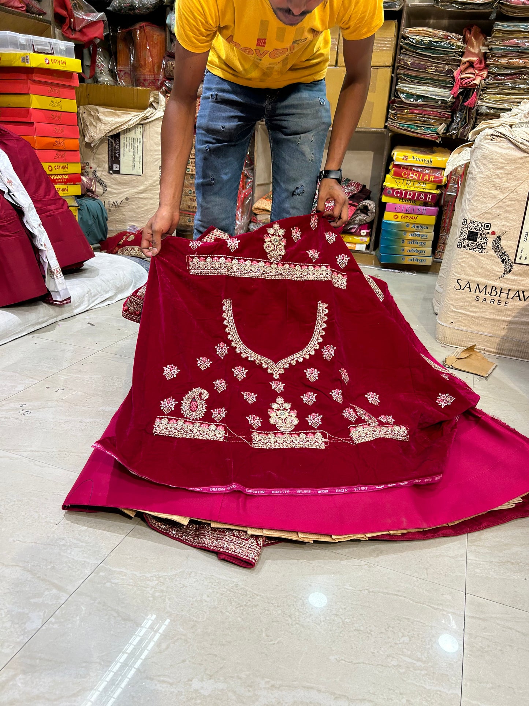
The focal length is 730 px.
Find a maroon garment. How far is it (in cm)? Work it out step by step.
Location: (268, 401)
Edge pixels: (138, 336), (454, 421)
Size in pixels = sqrt((454 - 138)^2 + (421 - 336)^2) = 327 px
Real size: about 82.1 cm
Depth = focal length * real size / size in pixels = 730 * 82.1 / 327 = 183.3 cm
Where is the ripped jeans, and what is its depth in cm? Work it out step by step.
Location: (233, 137)
Edge pixels: (194, 236), (322, 80)
Size in pixels = sqrt((322 - 194)^2 + (236 - 80)^2) = 202 px
Real size: about 55.7 cm
Depth = focal length * real size / size in pixels = 730 * 55.7 / 202 = 201.3 cm
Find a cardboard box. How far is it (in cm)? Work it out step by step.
Location: (113, 96)
Edge pixels: (75, 93), (149, 99)
Size in pixels = sqrt((149 - 75)^2 + (99 - 93)^2) = 74 px
Real size: about 35.1 cm
Depth = focal length * real size / size in pixels = 730 * 35.1 / 74 = 346.3 cm
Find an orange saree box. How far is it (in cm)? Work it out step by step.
Location: (51, 143)
Edge pixels: (8, 128), (78, 145)
Size in pixels = sqrt((78 - 8)^2 + (145 - 128)^2) = 72 px
Real size: about 29.9 cm
Depth = focal length * real size / size in pixels = 730 * 29.9 / 72 = 303.2 cm
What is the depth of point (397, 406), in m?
1.854
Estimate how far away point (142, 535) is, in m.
1.618
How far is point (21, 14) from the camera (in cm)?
307.7
